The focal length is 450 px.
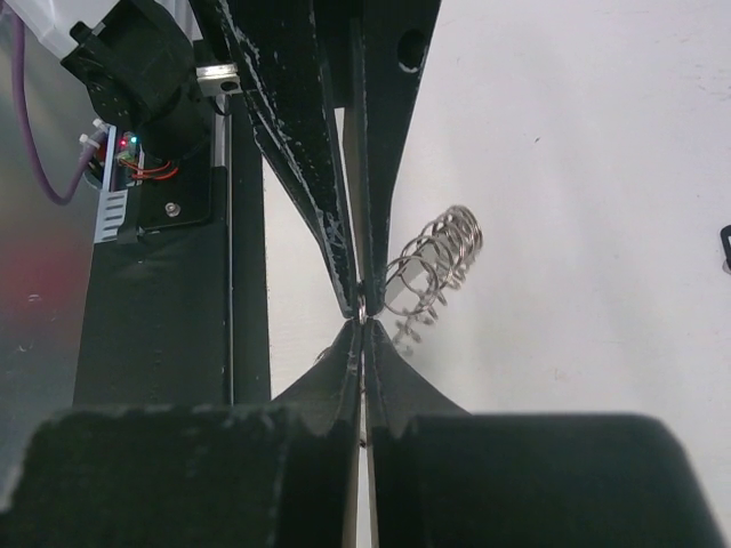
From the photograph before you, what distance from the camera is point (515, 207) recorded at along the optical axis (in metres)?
0.41

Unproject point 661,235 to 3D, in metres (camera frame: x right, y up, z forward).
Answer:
(0.257, 0.039, 0.384)

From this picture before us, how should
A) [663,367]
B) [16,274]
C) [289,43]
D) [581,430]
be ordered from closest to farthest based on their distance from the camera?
[581,430], [289,43], [663,367], [16,274]

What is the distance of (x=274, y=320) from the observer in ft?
1.26

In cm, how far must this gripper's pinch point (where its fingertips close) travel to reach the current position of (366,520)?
5.8

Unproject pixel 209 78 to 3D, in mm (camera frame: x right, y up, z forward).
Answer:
(-55, 70, 154)

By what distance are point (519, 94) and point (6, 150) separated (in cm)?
55.6

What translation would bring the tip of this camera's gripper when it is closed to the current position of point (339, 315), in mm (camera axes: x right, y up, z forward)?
(-22, -13, 233)

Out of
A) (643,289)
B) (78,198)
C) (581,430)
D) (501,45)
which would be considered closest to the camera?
(581,430)

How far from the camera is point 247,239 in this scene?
1.378 feet

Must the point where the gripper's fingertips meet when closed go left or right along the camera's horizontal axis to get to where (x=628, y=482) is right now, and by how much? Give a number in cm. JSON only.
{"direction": "right", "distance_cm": 1.9}

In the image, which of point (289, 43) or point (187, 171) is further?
point (187, 171)

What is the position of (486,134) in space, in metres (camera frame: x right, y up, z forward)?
(0.118, 0.144, 0.440)

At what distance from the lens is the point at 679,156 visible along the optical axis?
0.41 metres

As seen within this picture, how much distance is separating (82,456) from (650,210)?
46.0 centimetres

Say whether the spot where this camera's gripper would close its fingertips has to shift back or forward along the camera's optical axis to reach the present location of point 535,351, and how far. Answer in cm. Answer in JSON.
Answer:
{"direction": "forward", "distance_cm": 20.7}

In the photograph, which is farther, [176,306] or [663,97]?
[663,97]

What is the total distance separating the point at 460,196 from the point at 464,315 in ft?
0.38

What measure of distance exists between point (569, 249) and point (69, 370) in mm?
445

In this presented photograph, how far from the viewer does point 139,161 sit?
46.1 cm

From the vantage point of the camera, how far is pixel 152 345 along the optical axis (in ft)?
1.25

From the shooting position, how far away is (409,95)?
11.7 centimetres

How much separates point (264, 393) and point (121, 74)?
0.26 meters

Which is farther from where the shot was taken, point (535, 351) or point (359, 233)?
point (535, 351)

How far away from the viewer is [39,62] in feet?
1.76

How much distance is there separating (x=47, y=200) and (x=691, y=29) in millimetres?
699

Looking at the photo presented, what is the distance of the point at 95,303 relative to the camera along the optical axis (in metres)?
0.40
